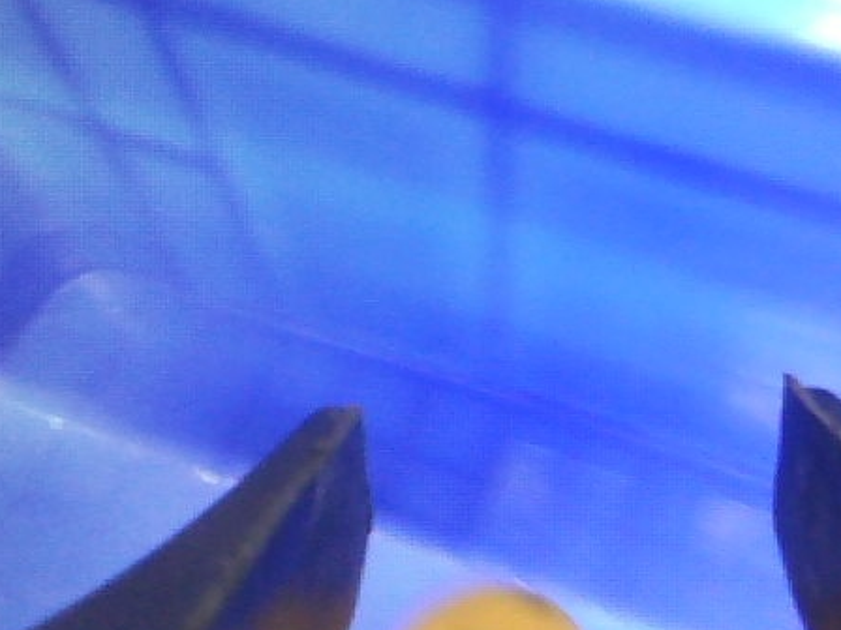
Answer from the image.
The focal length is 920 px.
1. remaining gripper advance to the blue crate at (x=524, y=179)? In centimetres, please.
5.9
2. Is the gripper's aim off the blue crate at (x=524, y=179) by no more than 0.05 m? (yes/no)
yes
